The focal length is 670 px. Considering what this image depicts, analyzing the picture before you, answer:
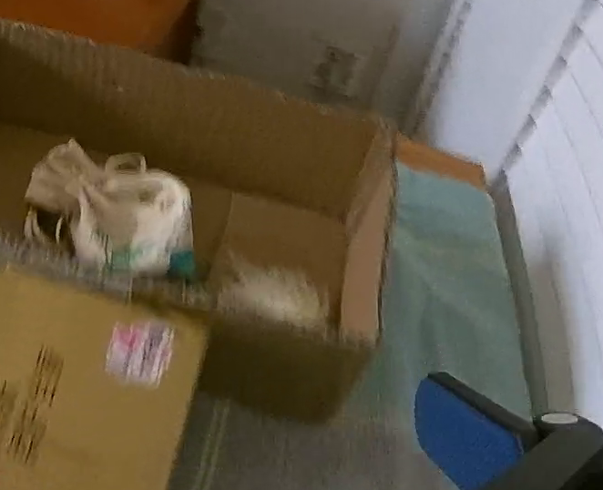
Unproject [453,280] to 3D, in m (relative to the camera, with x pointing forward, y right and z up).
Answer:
(0.367, 0.083, -0.019)

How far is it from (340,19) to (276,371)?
779mm

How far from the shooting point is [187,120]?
33.5 centimetres

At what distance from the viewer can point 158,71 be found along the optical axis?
12.55 inches

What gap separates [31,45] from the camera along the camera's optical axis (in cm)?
31.4

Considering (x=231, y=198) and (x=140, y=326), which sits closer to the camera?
(x=140, y=326)

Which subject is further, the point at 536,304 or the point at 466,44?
the point at 466,44

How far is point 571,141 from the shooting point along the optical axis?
38.6cm

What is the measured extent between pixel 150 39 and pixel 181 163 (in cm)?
29.5

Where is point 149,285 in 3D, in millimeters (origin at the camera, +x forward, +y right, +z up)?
(232, -52, -14)

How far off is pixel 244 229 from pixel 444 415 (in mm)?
228

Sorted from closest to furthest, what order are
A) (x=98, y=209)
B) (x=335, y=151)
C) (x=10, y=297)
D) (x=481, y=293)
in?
(x=10, y=297) → (x=98, y=209) → (x=335, y=151) → (x=481, y=293)

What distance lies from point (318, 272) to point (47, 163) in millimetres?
138

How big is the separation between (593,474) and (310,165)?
273 millimetres

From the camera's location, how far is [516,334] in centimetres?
34.9

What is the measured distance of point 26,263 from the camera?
8.85 inches

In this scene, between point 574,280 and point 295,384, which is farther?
point 574,280

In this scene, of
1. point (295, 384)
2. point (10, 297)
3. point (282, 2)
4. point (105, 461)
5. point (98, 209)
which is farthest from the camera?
point (282, 2)

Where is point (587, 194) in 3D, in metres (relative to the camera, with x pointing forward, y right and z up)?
(0.354, 0.160, 0.026)

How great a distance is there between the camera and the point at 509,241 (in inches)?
17.33

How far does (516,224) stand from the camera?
441 mm

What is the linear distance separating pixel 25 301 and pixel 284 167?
16.7cm

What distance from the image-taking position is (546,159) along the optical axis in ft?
1.365
